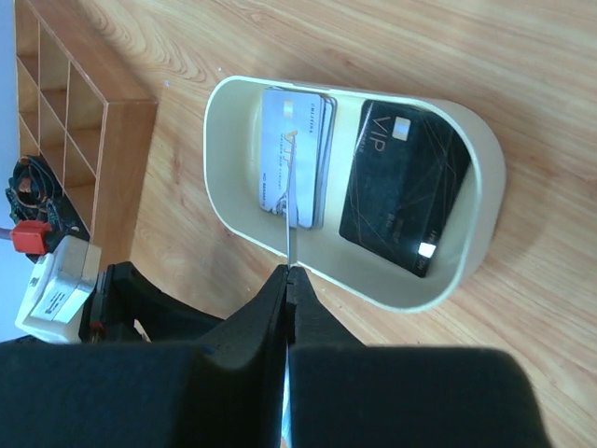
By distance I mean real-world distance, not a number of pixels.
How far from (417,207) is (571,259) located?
0.074 m

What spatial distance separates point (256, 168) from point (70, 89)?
0.840 ft

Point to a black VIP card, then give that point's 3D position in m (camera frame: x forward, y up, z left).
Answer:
(402, 186), at (0.217, 0.021, -0.056)

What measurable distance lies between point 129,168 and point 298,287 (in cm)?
36.7

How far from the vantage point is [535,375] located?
19.8cm

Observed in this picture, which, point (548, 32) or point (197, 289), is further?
point (197, 289)

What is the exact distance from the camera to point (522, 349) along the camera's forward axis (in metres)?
0.201

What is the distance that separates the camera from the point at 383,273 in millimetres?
222

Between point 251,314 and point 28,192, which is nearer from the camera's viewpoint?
point 251,314

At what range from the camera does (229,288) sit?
377 mm

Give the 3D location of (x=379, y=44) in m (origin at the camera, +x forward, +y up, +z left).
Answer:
(0.220, 0.100, -0.045)

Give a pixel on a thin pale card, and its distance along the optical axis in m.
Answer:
[286, 233], 0.270 m

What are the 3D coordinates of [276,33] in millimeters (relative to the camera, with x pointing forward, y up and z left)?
(270, 129, 15)

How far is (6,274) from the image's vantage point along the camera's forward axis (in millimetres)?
712

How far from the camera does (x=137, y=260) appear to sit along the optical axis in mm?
511

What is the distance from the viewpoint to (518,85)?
0.580 feet

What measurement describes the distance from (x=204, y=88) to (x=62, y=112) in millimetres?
234

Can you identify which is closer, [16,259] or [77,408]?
[77,408]

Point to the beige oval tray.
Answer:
(477, 186)

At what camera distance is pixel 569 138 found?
16.8 centimetres
